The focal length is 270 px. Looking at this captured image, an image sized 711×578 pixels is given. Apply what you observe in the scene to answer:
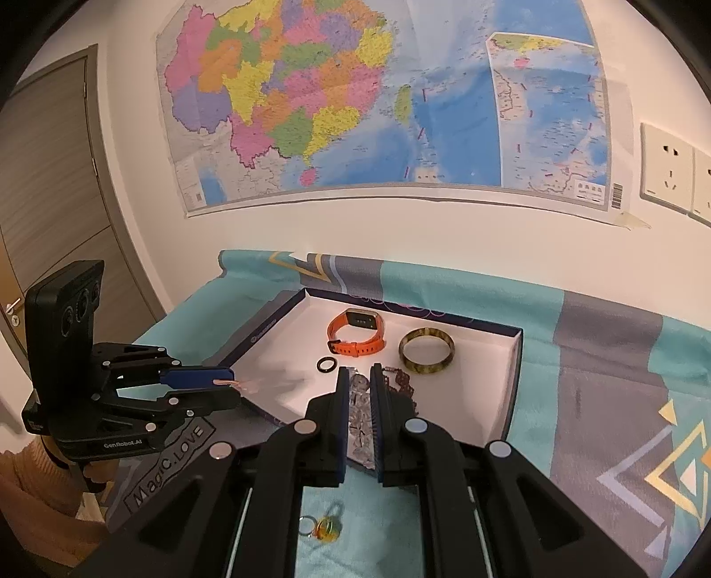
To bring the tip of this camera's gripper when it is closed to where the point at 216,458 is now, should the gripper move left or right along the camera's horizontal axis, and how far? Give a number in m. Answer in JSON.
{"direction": "left", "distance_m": 0.041}

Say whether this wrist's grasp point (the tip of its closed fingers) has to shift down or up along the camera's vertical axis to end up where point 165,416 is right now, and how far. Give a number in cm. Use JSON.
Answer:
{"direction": "down", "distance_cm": 3.0}

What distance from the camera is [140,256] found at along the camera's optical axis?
1.064 meters

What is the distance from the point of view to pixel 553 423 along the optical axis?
7.29 inches

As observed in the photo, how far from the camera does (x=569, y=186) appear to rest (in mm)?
206

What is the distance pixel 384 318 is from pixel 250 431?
0.206m

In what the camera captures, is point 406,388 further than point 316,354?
No

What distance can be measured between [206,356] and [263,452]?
342mm

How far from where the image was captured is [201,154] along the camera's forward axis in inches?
18.62

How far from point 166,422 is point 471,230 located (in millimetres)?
353

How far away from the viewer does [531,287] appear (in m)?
0.286

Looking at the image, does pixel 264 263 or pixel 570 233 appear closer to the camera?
pixel 570 233

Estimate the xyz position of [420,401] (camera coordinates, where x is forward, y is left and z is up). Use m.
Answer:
(0.242, -0.060, -0.089)

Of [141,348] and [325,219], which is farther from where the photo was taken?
[325,219]

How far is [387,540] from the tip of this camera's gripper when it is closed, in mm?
136

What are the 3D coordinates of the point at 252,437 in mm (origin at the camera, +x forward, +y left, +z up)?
(237, 105, -130)

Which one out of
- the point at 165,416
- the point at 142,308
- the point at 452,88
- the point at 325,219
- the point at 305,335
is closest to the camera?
the point at 165,416

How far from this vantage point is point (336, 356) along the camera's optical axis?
309mm

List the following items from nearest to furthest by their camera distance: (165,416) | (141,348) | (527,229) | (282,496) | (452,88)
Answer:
(282,496) < (165,416) < (141,348) < (452,88) < (527,229)

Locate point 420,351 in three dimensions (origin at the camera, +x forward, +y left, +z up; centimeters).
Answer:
(29.4, -7.0, -4.9)

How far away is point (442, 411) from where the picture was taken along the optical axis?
0.229 meters

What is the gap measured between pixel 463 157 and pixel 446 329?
0.200m

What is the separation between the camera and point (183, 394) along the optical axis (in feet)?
0.484

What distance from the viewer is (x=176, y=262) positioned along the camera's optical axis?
894mm

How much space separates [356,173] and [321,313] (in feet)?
0.662

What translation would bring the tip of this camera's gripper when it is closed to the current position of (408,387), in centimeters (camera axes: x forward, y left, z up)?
(12.7, -4.9, -4.2)

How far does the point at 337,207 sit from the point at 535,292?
0.989 ft
